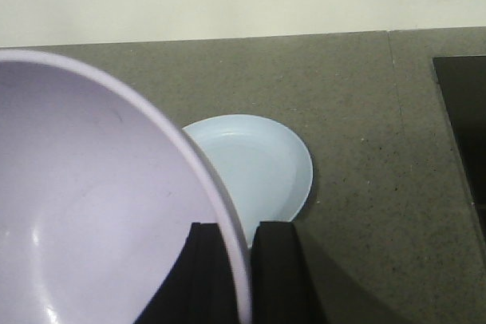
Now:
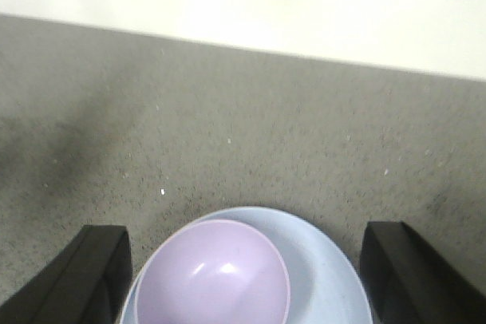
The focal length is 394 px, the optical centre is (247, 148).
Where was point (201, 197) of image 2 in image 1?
hidden
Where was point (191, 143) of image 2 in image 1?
[165, 99]
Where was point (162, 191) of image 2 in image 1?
hidden
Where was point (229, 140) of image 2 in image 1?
[194, 92]
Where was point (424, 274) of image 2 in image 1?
on the gripper
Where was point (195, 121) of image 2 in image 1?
[165, 86]
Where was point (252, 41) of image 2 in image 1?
[201, 31]
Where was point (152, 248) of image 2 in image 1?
hidden
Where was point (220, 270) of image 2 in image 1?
hidden
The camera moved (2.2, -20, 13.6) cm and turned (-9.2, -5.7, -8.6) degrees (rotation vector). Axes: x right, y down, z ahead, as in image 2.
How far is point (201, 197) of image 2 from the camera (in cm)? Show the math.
In image 1: hidden, so can't triangulate
Depth ~ 47.0 cm
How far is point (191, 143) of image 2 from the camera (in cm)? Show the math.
In image 1: (165, 99)
Lens distortion: small
Corrected for the turn = (165, 99) rotated by (9.2, 5.7, 8.6) degrees = (216, 25)
Shift in y = 25 - 143 = -118 px
Pixels from centre = 25 - 148 = -123 px
Depth = (focal length * move down - pixels from centre * move ahead) / shift = (394 * (-20) - (-123) * 13.6) / (-118) = (-7880 - (-1672.8)) / (-118) = -6207.2 / (-118) = 52.6 cm
